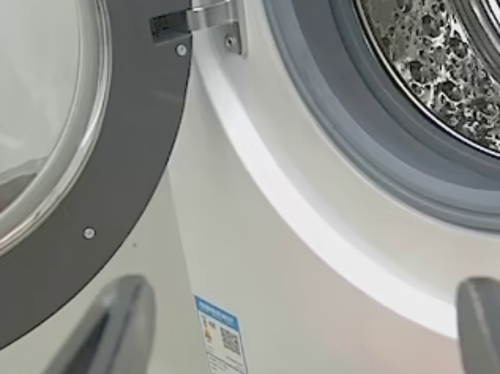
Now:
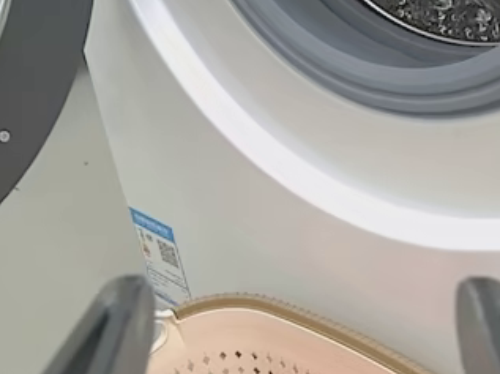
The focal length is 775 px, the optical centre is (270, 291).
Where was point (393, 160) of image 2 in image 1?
[464, 270]
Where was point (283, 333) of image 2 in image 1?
out of view
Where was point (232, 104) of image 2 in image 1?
[309, 211]
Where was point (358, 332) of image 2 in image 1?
out of view
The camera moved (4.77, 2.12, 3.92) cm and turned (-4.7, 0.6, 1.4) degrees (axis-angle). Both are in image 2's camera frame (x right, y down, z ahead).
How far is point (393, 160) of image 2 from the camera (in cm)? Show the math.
In image 1: (464, 270)
Lens distortion: small
With the camera's turn undone = (464, 270) rotated by (4.7, -0.6, -1.4) degrees = (455, 202)
Disparity in x = 455 − 393 = 62 px
Pixels from centre = 455 − 270 = 185 px
Depth = (focal length × move right − pixels from centre × move ahead) ÷ disparity = (775 × 4.77 − 185 × 3.92) ÷ 62 = (3696.75 − 725.2) ÷ 62 = 2971.55 ÷ 62 = 47.9 cm
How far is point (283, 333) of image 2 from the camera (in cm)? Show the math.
In image 1: out of view, so can't triangulate
Depth by eye ≈ 57.1 cm
